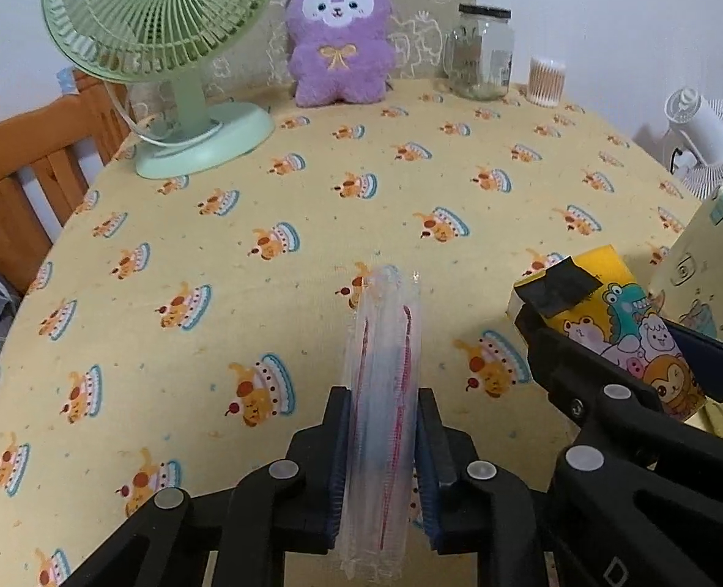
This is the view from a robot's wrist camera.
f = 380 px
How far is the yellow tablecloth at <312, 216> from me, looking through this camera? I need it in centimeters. 27.1 cm
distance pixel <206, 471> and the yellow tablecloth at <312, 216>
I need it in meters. 0.187 m
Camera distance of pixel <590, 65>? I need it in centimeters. 51.0 cm
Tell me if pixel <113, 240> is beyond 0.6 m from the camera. no
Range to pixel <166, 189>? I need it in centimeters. 32.1 cm
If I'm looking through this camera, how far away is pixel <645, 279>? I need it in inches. 8.4 in
